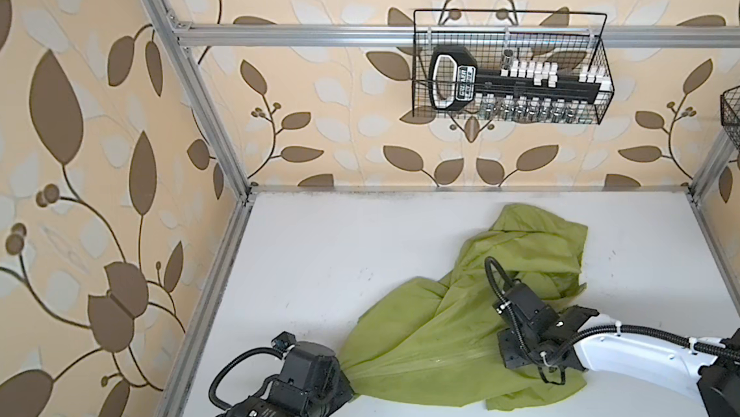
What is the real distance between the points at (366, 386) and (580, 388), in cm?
38.4
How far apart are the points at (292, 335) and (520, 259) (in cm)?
45.7
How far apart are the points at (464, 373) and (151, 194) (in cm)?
68.0
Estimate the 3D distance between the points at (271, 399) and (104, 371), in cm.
37.9
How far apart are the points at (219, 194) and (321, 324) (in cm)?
46.7
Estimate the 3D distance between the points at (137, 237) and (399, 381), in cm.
54.3
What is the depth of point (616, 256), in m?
1.104
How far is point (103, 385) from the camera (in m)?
0.778
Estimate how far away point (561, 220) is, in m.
1.156
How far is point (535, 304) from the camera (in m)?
0.718
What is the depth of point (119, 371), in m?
0.817
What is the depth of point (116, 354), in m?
0.810
